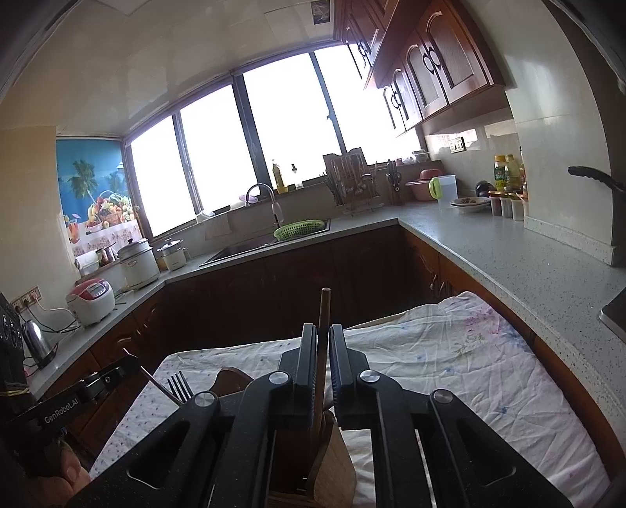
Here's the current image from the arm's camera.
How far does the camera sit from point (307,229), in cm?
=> 129
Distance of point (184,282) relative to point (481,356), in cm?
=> 143
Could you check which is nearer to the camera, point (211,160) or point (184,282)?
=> point (184,282)
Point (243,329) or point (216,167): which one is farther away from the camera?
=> point (216,167)
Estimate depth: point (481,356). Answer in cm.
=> 27
